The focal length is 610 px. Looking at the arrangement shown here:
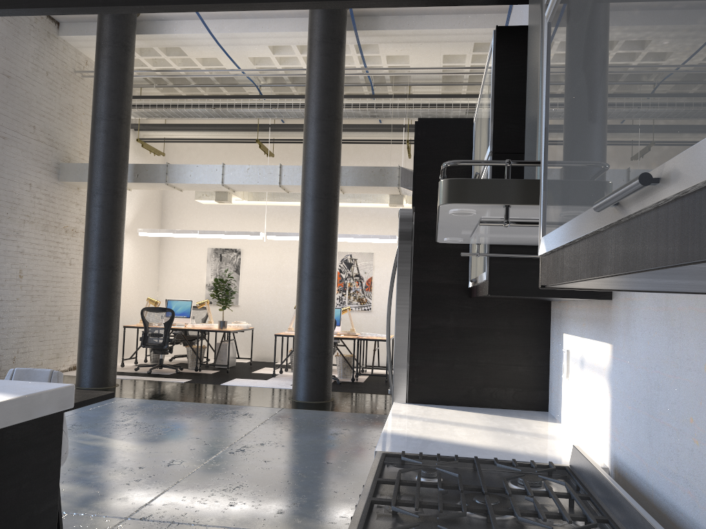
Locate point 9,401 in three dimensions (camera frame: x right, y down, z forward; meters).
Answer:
(-1.16, 0.43, 2.07)

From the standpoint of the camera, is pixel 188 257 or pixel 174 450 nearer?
pixel 174 450

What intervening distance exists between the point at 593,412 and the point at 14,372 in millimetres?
2632

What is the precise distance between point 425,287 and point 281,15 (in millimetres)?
7298

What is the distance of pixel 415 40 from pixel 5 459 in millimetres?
8319

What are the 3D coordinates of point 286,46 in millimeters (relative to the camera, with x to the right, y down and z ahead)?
(-1062, -3635, 9760)

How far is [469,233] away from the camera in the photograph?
5.10 ft

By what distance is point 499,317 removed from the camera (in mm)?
2713

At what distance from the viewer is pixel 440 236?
5.45 feet

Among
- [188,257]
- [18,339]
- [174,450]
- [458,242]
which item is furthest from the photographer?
[188,257]

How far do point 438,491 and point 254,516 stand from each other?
2.48 meters

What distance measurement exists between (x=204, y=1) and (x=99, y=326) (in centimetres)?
741

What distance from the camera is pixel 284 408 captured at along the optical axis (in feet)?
24.4

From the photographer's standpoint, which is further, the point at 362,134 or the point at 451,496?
the point at 362,134

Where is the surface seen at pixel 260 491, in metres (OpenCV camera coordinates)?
(-0.63, 1.50, 4.21)

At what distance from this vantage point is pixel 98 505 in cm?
380

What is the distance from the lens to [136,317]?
1216cm

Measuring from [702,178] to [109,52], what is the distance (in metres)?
9.45

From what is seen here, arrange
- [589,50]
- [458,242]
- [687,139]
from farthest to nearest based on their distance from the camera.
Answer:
[458,242] > [589,50] > [687,139]

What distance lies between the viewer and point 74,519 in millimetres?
3554

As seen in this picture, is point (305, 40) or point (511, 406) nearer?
point (511, 406)

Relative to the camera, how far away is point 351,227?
12573 mm

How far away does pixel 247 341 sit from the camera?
12.7 meters
